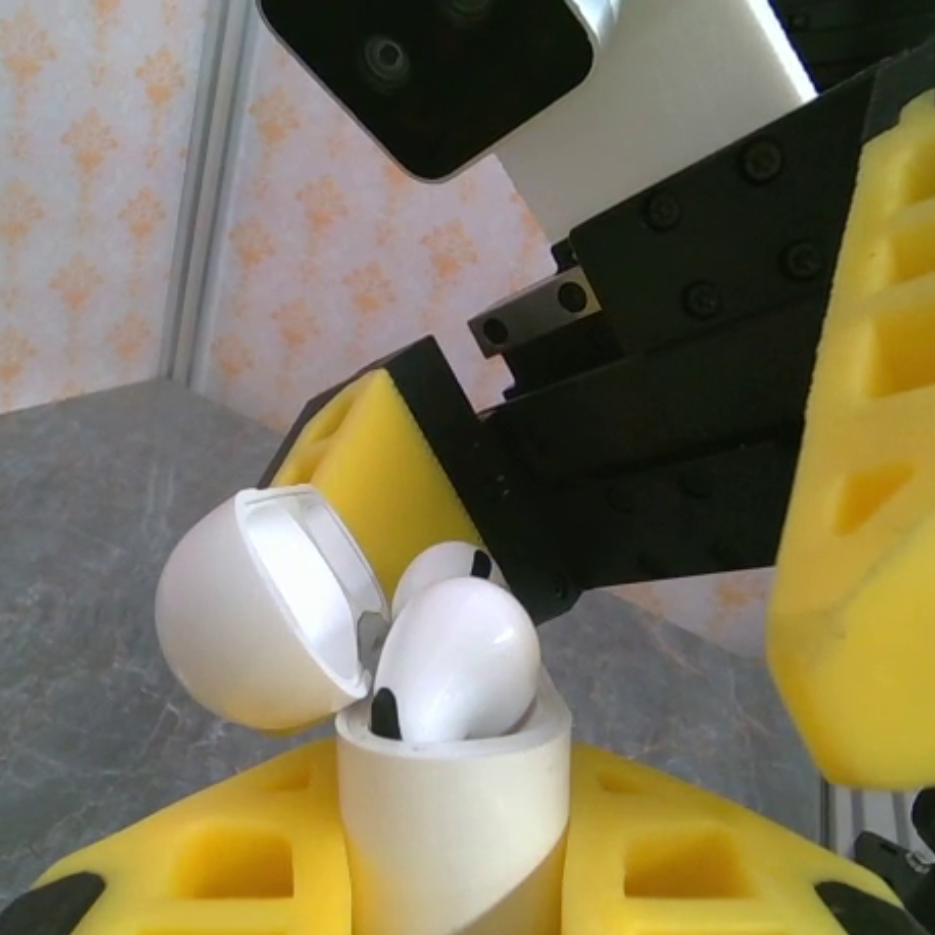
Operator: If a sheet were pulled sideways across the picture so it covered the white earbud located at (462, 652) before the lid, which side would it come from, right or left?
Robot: Right
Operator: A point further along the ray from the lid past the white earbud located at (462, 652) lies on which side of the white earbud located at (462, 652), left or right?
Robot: Right
